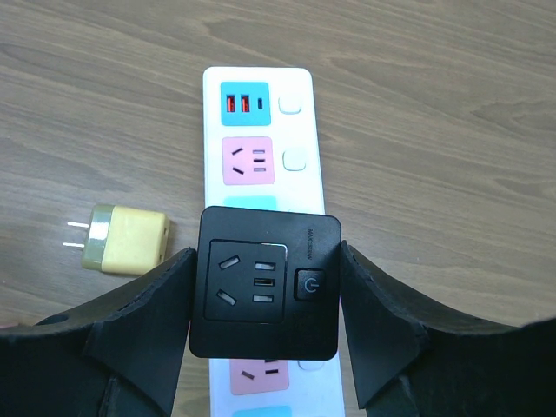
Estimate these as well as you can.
Which way along the image's horizontal axis does the black square plug adapter need to go to meet the yellow plug? Reply with left or right.
left
Does the black square plug adapter lie farther from the camera than the yellow plug, or closer to it?
closer
